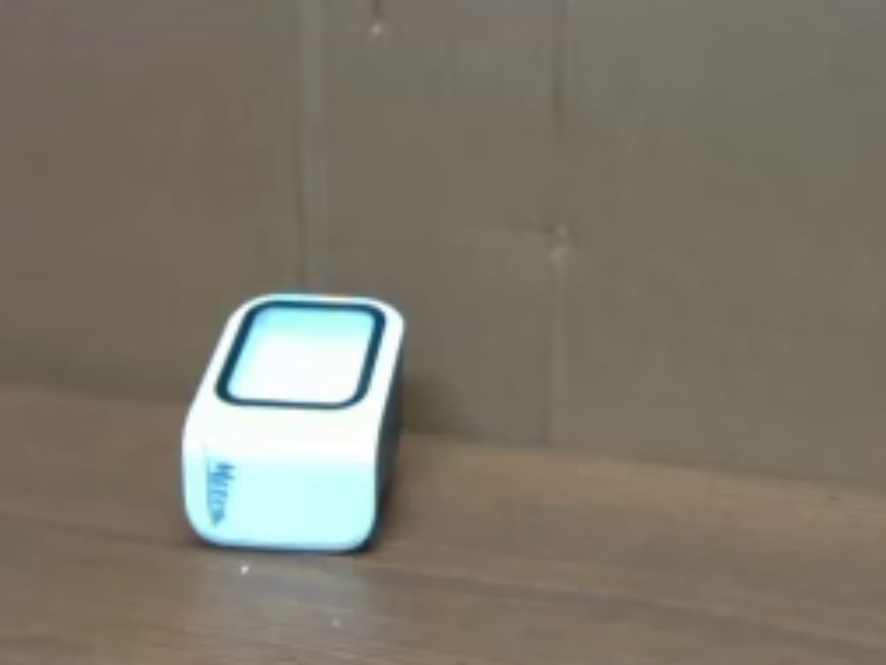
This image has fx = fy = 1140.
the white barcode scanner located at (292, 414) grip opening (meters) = 0.096
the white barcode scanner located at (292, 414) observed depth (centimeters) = 52.4
